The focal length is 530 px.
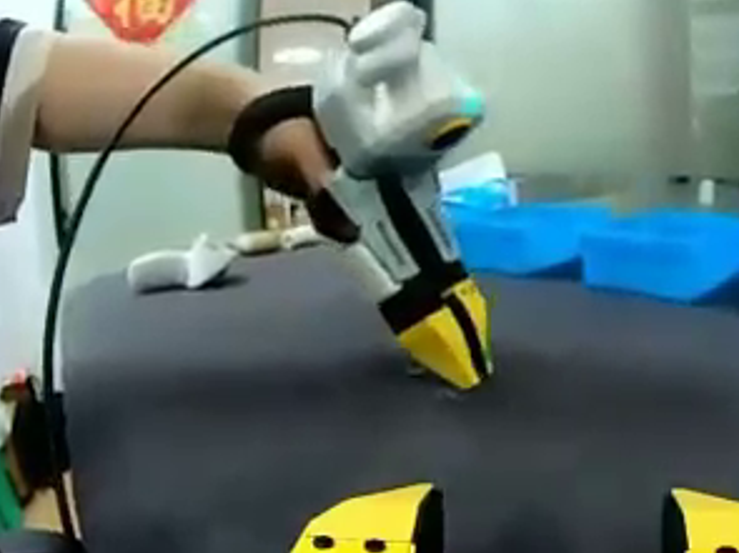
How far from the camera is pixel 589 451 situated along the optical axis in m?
0.202

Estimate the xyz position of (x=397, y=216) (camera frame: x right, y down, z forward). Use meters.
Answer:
(0.015, -0.034, 0.303)

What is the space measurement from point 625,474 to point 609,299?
0.253 m

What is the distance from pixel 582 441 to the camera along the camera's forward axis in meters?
0.210

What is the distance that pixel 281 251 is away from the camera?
2.554 feet

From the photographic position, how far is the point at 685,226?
468 mm

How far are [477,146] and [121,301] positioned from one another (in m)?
0.663

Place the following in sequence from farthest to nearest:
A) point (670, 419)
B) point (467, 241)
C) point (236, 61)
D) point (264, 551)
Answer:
point (236, 61) → point (467, 241) → point (670, 419) → point (264, 551)

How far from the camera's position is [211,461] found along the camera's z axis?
23.6 cm

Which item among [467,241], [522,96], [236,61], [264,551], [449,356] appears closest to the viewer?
[264,551]

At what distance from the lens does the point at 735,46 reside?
49.6cm

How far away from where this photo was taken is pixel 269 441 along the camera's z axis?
25.1cm

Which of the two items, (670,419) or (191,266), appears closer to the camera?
(670,419)

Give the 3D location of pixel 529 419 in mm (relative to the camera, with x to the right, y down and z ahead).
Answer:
(74, 69, 240)

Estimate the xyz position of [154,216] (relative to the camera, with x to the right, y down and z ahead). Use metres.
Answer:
(-0.773, -0.189, 1.754)

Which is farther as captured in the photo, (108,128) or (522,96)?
(522,96)

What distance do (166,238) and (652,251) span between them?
5.606ft

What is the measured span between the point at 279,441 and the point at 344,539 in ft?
0.558

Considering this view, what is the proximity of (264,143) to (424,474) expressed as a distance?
0.192 metres

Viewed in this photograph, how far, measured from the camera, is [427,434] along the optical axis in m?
0.241

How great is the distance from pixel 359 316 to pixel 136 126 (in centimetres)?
23.1

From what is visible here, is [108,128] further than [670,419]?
Yes

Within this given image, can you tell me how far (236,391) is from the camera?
312 millimetres
